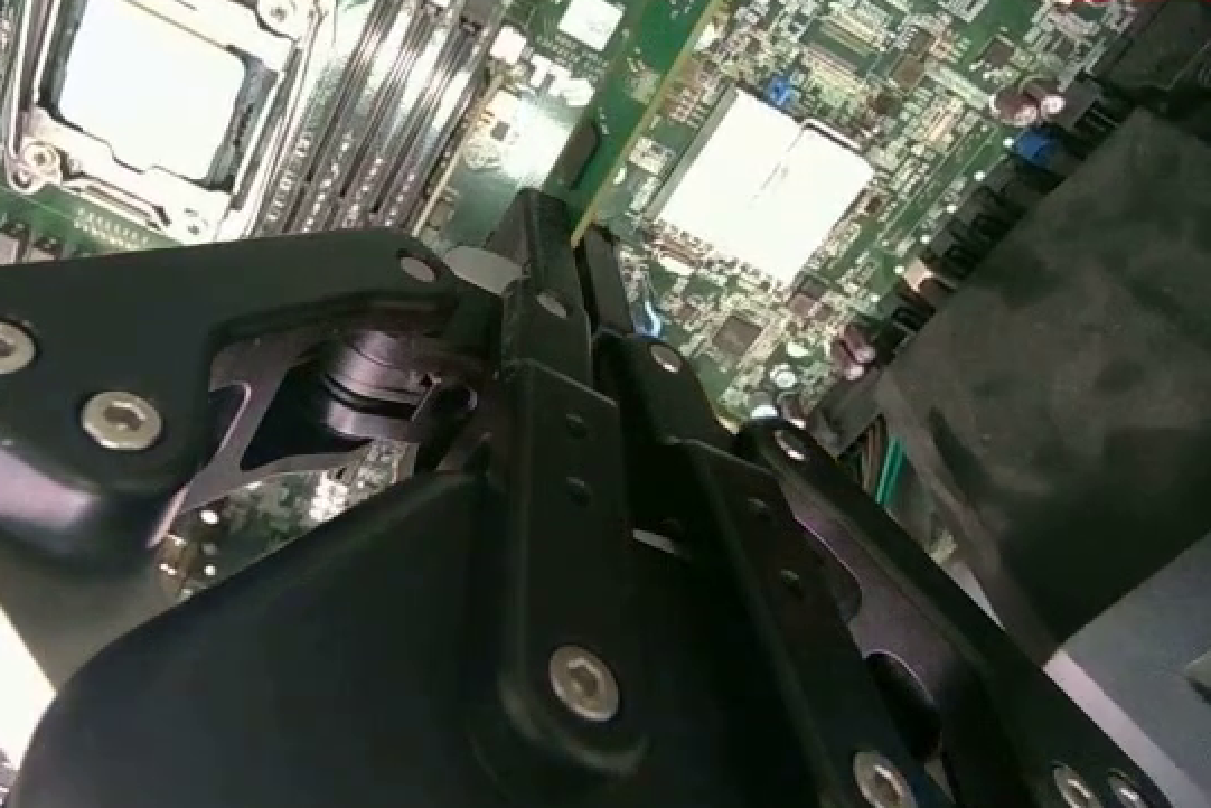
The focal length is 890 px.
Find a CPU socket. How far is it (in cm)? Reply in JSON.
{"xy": [169, 57], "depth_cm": 23.1}
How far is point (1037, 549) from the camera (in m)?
0.18
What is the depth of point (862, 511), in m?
0.11
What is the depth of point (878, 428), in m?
0.26
